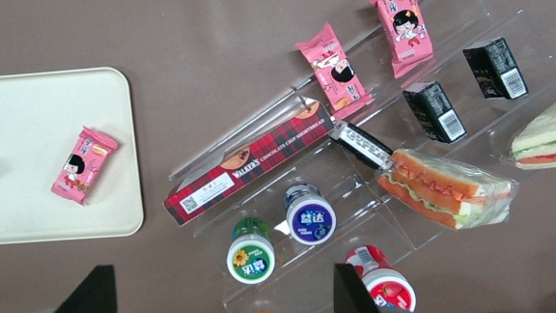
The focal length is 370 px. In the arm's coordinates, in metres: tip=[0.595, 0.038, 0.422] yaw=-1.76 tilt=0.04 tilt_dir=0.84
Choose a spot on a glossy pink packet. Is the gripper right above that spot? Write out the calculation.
Glossy pink packet: pixel (322, 51)
Spot straight below the gripper: (254, 154)
Offset right in the image ≈ 0.093 m
Offset up in the image ≈ 0.133 m
Image right, in the arm's axes = (cos(yaw), sin(yaw)) = (cos(-1.76), sin(-1.76)) = (-0.188, -0.982)
Image up, in the arm's axes = (-sin(yaw), cos(yaw)) = (0.982, -0.188)
Move = offset right · image right + offset up · image up = 0.093 · (-0.188, -0.982) + 0.133 · (0.982, -0.188) = (0.113, -0.116) m
Goal = tip + move = (0.595, 0.038) + (0.113, -0.116) = (0.708, -0.078) m
Length of the move = √(0.113² + (-0.116)²) = 0.162 m
Lined up (within 0.02 m)? 0.162 ≥ 0.02, so no
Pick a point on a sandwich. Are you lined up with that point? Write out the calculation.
Sandwich: pixel (460, 196)
Spot straight below the gripper: (254, 154)
Offset right in the image ≈ 0.188 m
Offset up in the image ≈ -0.019 m
Image right, in the arm's axes = (cos(yaw), sin(yaw)) = (cos(-1.76), sin(-1.76)) = (-0.188, -0.982)
Image up, in the arm's axes = (-sin(yaw), cos(yaw)) = (0.982, -0.188)
Move = offset right · image right + offset up · image up = 0.188 · (-0.188, -0.982) + (-0.019) · (0.982, -0.188) = (-0.054, -0.181) m
Goal = tip + move = (0.595, 0.038) + (-0.054, -0.181) = (0.541, -0.143) m
Length of the move = √((-0.054)² + (-0.181)²) = 0.189 m
Lined up (within 0.02 m)? 0.189 ≥ 0.02, so no
